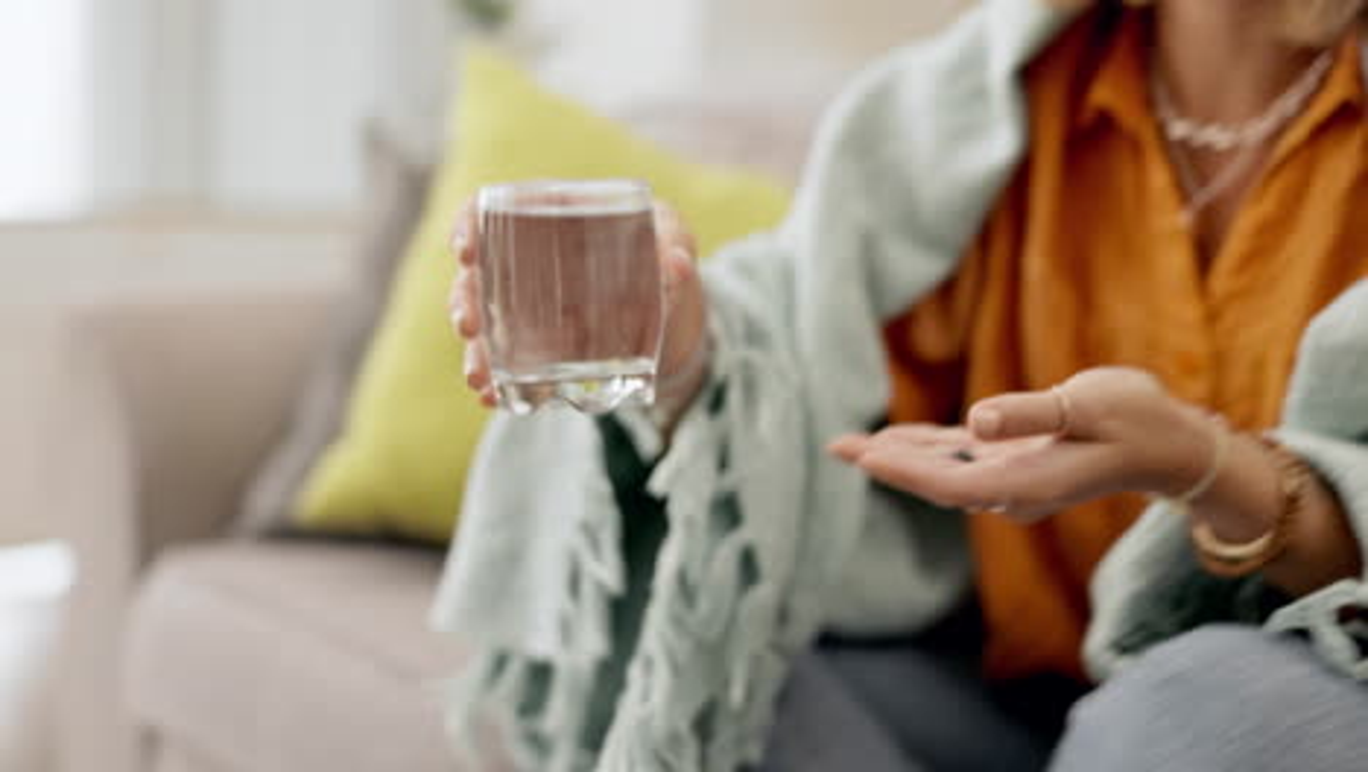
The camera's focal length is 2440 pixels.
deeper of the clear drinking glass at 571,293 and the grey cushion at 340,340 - The grey cushion.
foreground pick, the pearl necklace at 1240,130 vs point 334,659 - The pearl necklace at 1240,130.
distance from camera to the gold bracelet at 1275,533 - 1.21 m.
